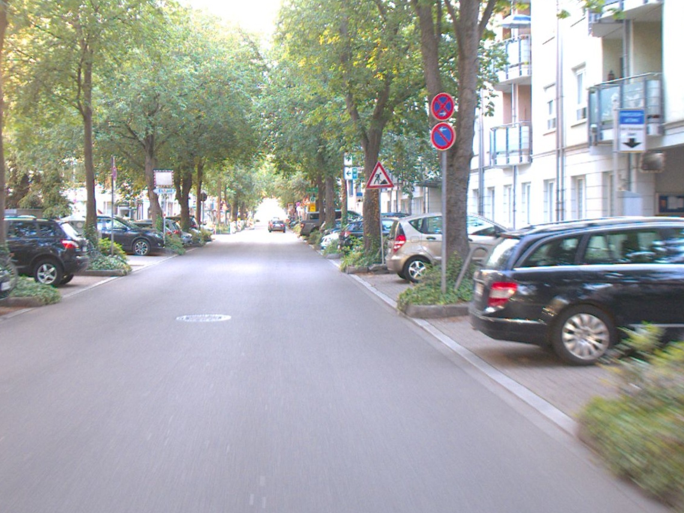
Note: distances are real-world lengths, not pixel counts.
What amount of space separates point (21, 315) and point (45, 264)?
26.3 ft

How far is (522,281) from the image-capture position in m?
10.4

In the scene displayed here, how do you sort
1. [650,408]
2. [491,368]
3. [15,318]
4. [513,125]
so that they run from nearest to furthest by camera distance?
1. [650,408]
2. [491,368]
3. [15,318]
4. [513,125]

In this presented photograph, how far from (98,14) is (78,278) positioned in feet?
20.7

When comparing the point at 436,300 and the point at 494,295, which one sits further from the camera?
the point at 436,300

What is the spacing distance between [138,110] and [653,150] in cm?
2301

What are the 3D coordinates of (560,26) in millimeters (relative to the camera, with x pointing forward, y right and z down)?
(29779, 6708, -6717)

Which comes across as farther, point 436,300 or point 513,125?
point 513,125

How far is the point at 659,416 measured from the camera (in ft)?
18.6

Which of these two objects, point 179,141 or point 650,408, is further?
point 179,141

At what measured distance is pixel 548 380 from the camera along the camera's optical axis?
29.6ft

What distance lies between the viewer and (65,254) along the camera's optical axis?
2293 cm

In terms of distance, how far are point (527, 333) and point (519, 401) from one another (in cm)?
229

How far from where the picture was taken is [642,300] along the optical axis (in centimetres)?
1022

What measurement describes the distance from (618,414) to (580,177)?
77.1ft

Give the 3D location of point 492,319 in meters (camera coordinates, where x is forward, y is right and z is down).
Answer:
(10.52, 1.61, 0.64)

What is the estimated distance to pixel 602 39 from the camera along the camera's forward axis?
26.2 metres

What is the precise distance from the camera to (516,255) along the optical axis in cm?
1040

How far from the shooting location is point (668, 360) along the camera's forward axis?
6.10m

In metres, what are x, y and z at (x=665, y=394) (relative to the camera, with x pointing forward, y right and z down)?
(6.62, 2.16, 0.87)

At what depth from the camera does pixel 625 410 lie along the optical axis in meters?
6.47

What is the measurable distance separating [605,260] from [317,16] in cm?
1454

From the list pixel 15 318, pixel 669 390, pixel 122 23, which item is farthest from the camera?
pixel 122 23
